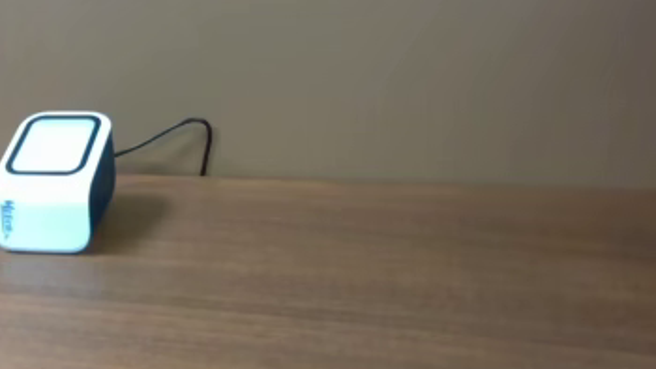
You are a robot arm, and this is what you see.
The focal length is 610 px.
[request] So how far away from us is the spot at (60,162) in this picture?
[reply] approx. 48.4 cm
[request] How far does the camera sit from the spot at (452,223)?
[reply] approx. 56.0 cm
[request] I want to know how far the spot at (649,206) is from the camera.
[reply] approx. 60.7 cm
